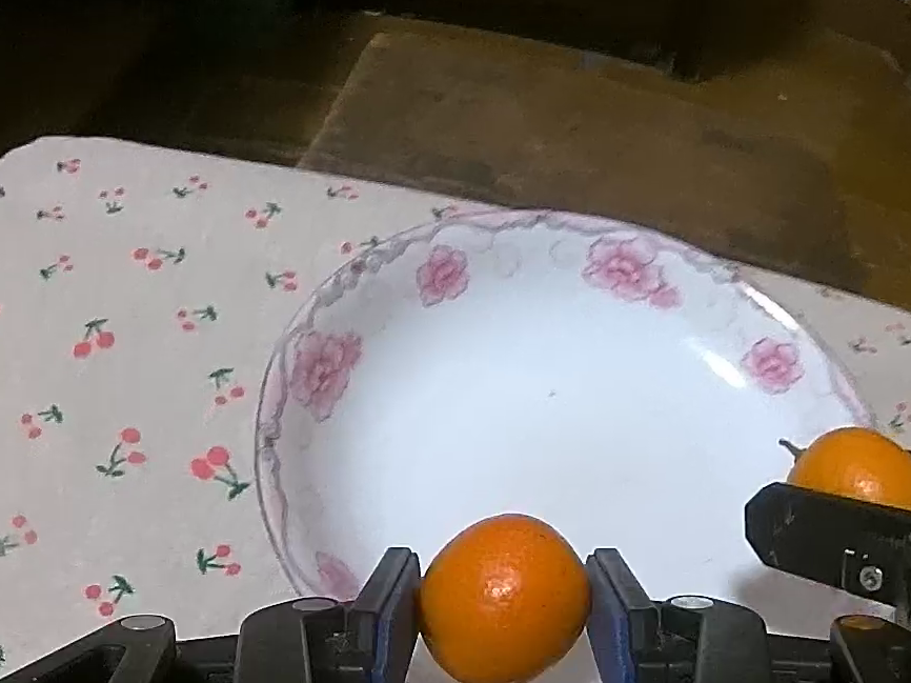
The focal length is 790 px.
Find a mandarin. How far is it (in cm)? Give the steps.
Pixel: (501, 602)
Endpoints: (430, 653), (573, 550)
Size in pixels = √((573 - 430)² + (653 - 550)²) = 176 px
Real size ≈ 3.3 cm
Distance = focal length · real size / size in pixels = 790 · 3.3 / 176 = 14.8 cm
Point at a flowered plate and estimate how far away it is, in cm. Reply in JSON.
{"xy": [583, 375], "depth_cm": 25.5}
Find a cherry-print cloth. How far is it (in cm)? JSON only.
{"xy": [16, 460], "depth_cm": 19.8}
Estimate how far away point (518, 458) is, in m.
0.231
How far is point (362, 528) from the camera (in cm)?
19.9
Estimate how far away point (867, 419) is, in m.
0.233
